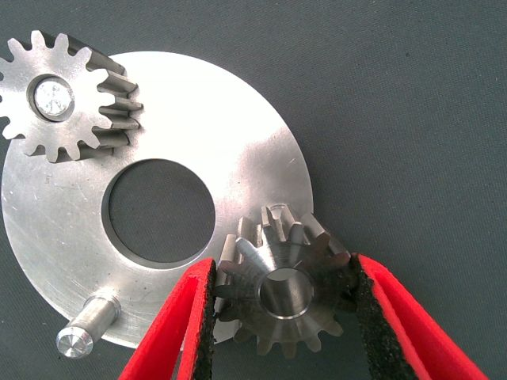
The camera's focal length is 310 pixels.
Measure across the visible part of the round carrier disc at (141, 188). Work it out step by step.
True span ≈ 13.2 cm
Edges: (27, 276), (261, 96)
Span in the image = √((261 − 27)² + (276 − 96)²) = 295 px
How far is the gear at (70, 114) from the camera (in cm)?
9.7
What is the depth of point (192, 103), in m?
0.124
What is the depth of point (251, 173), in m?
0.131
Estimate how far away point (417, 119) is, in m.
0.134
